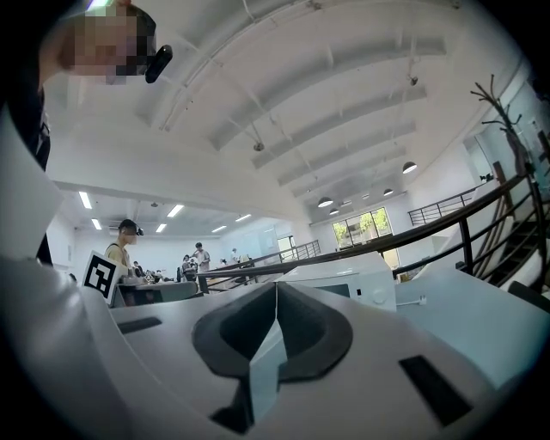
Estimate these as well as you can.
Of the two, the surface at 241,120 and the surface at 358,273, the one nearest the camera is the surface at 358,273.
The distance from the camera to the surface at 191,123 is 6.0 ft.
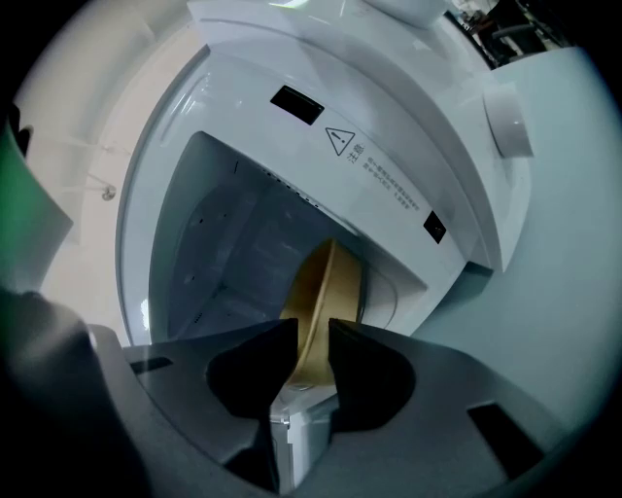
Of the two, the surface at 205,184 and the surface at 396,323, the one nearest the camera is the surface at 205,184.
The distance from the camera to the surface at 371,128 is 0.2 ft.
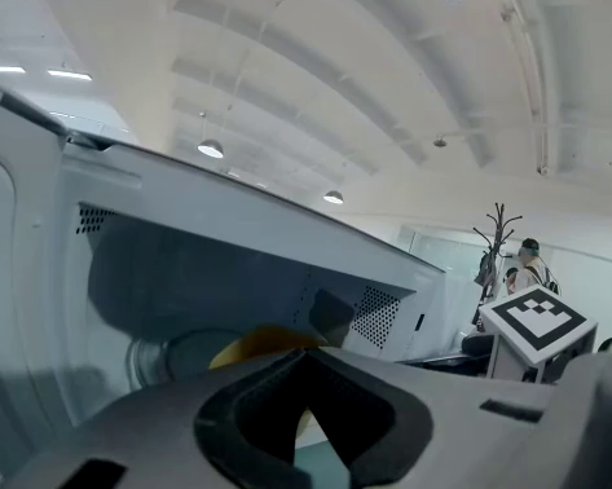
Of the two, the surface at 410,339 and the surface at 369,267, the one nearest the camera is the surface at 369,267.
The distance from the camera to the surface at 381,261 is 0.5 ft.
